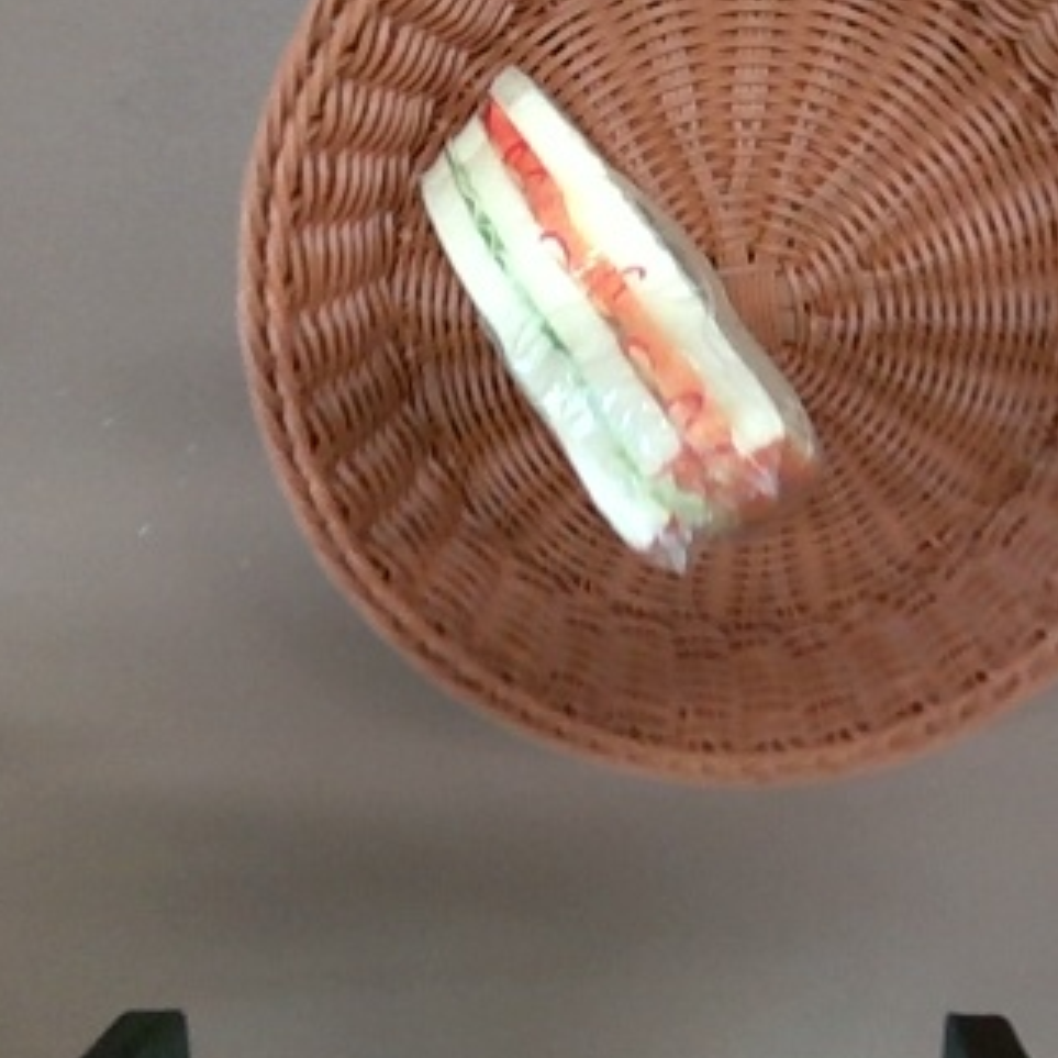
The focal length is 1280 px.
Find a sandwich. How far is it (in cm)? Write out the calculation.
Position in the image: (608, 331)
Endpoints: (514, 376), (694, 253)
Span in the image = √((694 - 514)² + (376 - 253)²) = 218 px
Actual span ≈ 5.6 cm
Distance = focal length · actual span / span in the image = 1280 · 5.6 / 218 = 32.9 cm
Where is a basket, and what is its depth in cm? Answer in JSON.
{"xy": [1029, 476], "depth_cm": 42.4}
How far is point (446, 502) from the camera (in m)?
0.425
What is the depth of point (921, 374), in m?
0.413
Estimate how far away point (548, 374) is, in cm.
32.6
